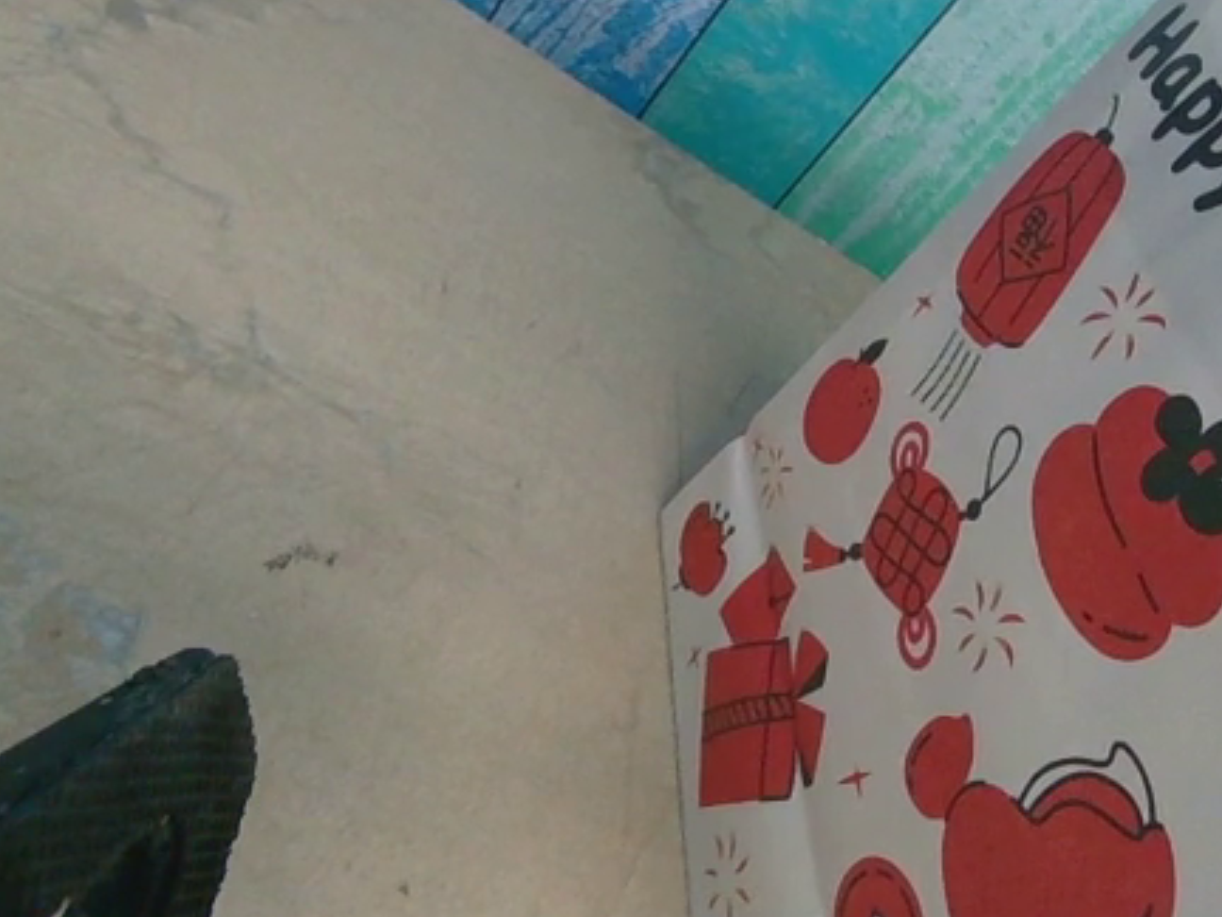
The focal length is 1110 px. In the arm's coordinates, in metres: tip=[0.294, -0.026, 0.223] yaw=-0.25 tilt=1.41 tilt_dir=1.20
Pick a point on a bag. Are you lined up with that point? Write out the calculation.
Bag: pixel (1161, 575)
Going straight down, the gripper lands: below the picture
Error right in the picture ≈ 0.125 m
Error up in the picture ≈ 0.090 m
Picture right, in the arm's axes = (cos(yaw), sin(yaw)) = (cos(-0.25), sin(-0.25)) = (0.969, -0.247)
Picture up, in the arm's axes = (-sin(yaw), cos(yaw)) = (0.247, 0.969)
Move = error right × picture right + error up × picture up = 0.125 × (0.969, -0.247) + 0.090 × (0.247, 0.969) = (0.143, 0.056) m
New position = tip + move = (0.294, -0.026) + (0.143, 0.056) = (0.437, 0.030) m
Length of the move = √(0.143² + 0.056²) = 0.154 m
Lined up (within 0.02 m)? 0.154 ≥ 0.02, so no
